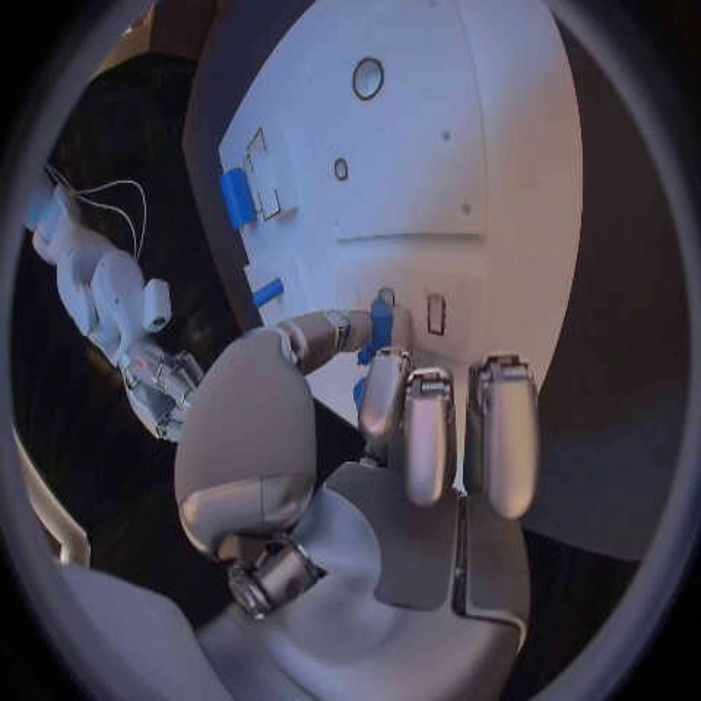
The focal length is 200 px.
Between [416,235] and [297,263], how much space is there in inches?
5.00

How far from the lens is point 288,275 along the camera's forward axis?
0.210m

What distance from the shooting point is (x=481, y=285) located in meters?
0.100

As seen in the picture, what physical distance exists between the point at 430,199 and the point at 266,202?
143 millimetres

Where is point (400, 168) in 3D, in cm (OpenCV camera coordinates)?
(2.7, -8.3, 9.4)

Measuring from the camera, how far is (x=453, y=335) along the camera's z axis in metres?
0.123

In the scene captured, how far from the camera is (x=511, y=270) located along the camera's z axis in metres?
0.086

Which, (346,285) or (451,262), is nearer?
(451,262)

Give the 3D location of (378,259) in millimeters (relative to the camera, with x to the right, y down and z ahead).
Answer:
(18, -51, 134)

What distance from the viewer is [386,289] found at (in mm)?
139

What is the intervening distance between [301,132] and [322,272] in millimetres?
100

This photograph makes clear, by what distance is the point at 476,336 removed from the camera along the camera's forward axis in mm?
114

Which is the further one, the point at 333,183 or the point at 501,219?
the point at 333,183

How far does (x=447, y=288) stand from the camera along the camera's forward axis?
0.113 meters

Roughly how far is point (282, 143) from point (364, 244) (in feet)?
0.347

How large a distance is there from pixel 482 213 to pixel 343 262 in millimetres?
104

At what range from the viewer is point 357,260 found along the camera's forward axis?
0.145 meters

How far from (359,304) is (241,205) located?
0.551 feet

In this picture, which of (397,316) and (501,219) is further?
(397,316)

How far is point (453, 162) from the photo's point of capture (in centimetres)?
7.7

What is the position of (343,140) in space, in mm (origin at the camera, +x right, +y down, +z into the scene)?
(-6, -111, 104)
